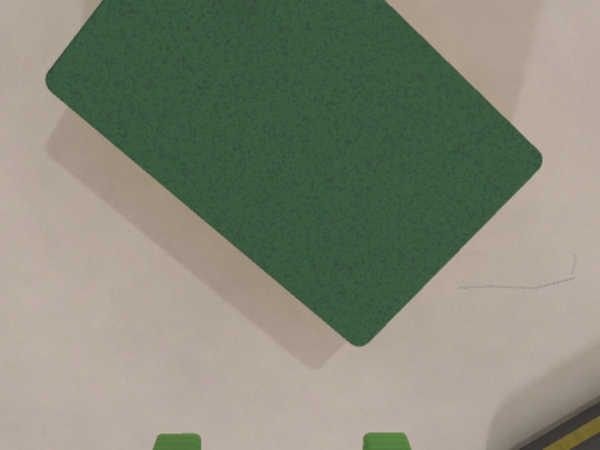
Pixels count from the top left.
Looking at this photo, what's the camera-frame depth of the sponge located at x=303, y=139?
6 inches
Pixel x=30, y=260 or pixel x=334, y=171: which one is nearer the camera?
pixel x=334, y=171
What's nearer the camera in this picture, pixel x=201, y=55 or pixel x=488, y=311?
pixel x=201, y=55
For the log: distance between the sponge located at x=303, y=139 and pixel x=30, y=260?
4 inches
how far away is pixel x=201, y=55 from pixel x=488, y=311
5 inches
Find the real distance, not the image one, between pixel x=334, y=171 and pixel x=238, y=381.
3 inches
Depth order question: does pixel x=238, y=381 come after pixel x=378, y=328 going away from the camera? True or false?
true
